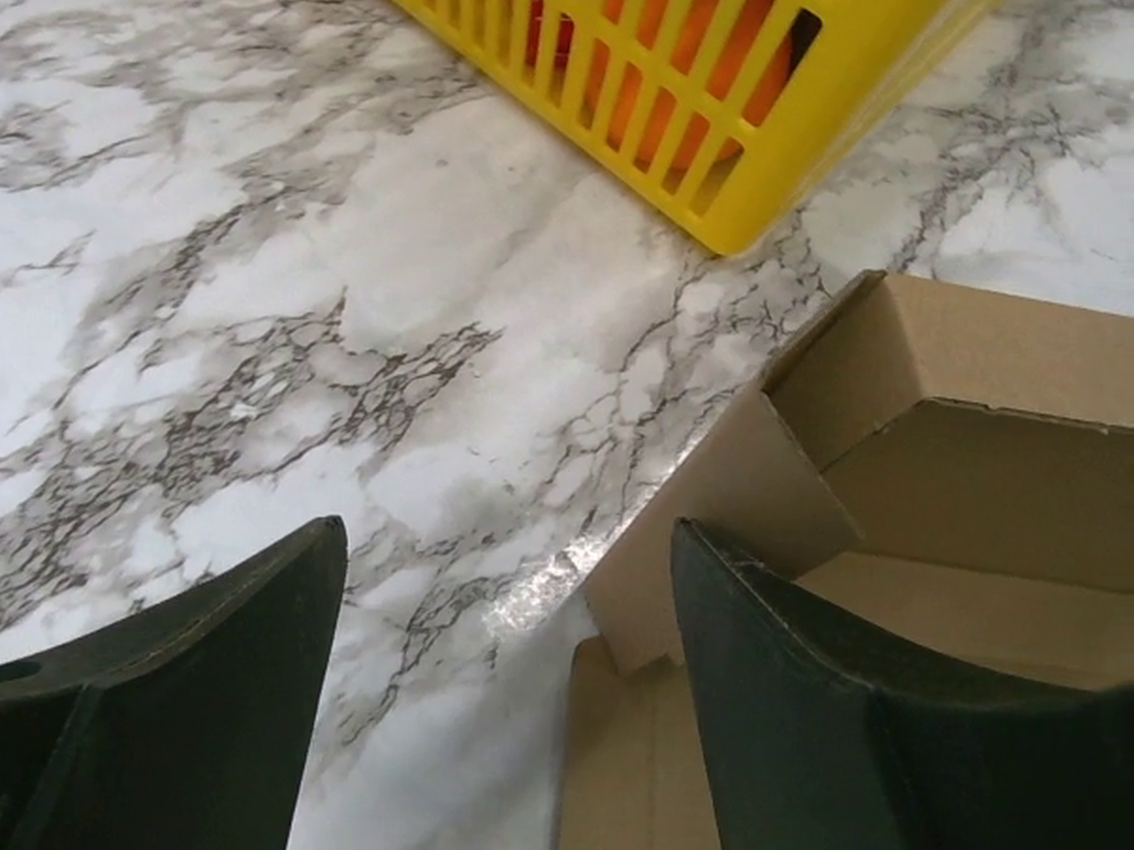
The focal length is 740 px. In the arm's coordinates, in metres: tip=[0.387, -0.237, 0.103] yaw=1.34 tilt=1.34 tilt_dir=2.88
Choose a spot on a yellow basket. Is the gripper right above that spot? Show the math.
Yellow basket: pixel (856, 44)
Spot straight below the gripper: (475, 629)
Gap right in the picture ≈ 0.085 m
Gap up in the picture ≈ 0.127 m
Picture right, in the arm's axes = (cos(yaw), sin(yaw)) = (cos(1.34), sin(1.34)) = (0.229, 0.973)
Picture up, in the arm's axes = (-sin(yaw), cos(yaw)) = (-0.973, 0.229)
Move = gap right × picture right + gap up × picture up = 0.085 × (0.229, 0.973) + 0.127 × (-0.973, 0.229) = (-0.104, 0.112) m
Goal = tip + move = (0.387, -0.237) + (-0.104, 0.112) = (0.283, -0.125) m
Distance to move = √((-0.104)² + 0.112²) = 0.153 m
Lined up (within 0.02 m)? 0.153 ≥ 0.02, so no
